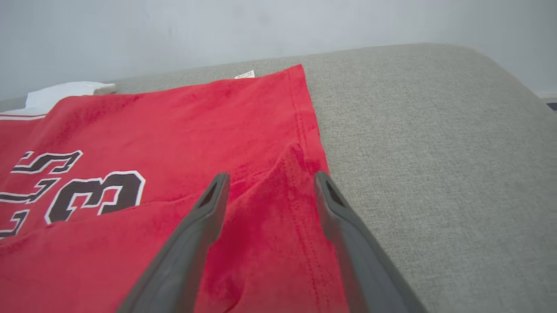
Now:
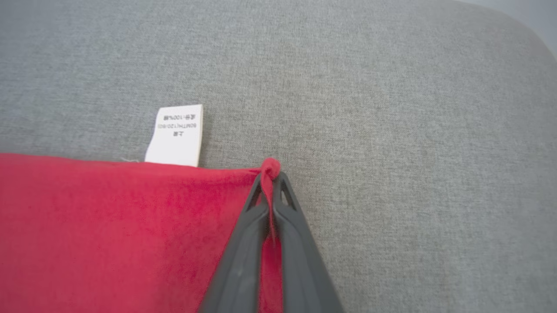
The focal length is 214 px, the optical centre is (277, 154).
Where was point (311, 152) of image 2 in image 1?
[336, 133]
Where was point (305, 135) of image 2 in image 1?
[330, 126]
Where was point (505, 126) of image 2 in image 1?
[463, 101]
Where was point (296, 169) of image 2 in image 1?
[330, 143]
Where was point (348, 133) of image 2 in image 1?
[356, 120]
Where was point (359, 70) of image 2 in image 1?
[353, 89]
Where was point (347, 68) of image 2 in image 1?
[346, 90]
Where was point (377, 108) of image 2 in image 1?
[371, 106]
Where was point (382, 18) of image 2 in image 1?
[360, 62]
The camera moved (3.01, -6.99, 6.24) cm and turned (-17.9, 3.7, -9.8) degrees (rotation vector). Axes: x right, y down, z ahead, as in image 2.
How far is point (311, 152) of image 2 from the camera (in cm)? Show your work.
Same point in image 1: (336, 133)
Lens distortion: small
With the camera's turn undone = (336, 133) rotated by (17.9, -3.7, 9.8) degrees = (334, 73)
Disparity in y = 73 - 152 = -79 px
Pixels from centre = 73 - 154 = -81 px
Depth = (focal length * move down - pixels from centre * move ahead) / disparity = (214 * (-6.99) - (-81) * 6.24) / (-79) = (-1495.86 - (-505.44)) / (-79) = -990.42 / (-79) = 12.5 cm
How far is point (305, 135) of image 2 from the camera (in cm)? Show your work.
Same point in image 1: (330, 126)
Lens distortion: small
With the camera's turn undone = (330, 126) rotated by (17.9, -3.7, 9.8) degrees = (330, 63)
Disparity in y = 63 - 135 = -72 px
Pixels from centre = 63 - 154 = -91 px
Depth = (focal length * move down - pixels from centre * move ahead) / disparity = (214 * (-6.99) - (-91) * 6.24) / (-72) = (-1495.86 - (-567.84)) / (-72) = -928.02 / (-72) = 12.9 cm
